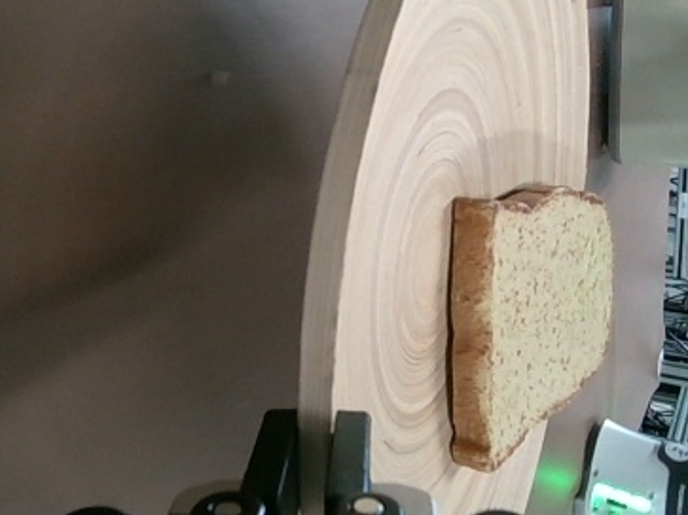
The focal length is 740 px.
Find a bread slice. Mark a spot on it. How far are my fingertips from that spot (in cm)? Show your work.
Where the fingertips would meet: pixel (314, 482), depth ≈ 16.4 cm
Bread slice: pixel (529, 248), depth ≈ 29.6 cm
Ahead = object depth - fingertip depth = 29.6 - 16.4 = 13.2 cm
Right of the fingertips ≈ 7.8 cm
Down from the fingertips ≈ -4.5 cm
Total distance = √(ahead² + right² + down²) = √(13.2² + 7.8² + (-4.5)²) = 16.0 cm
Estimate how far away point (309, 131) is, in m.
0.38
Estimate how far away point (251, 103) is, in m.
0.34
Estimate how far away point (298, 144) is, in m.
0.38
